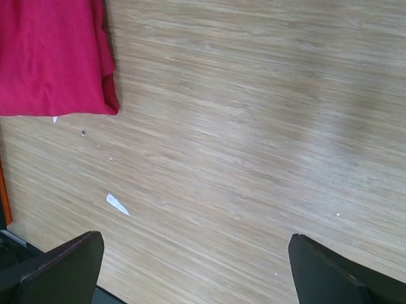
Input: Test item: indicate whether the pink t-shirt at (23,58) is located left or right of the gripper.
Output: Left.
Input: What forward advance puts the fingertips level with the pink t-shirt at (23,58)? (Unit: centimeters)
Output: 24 centimeters.
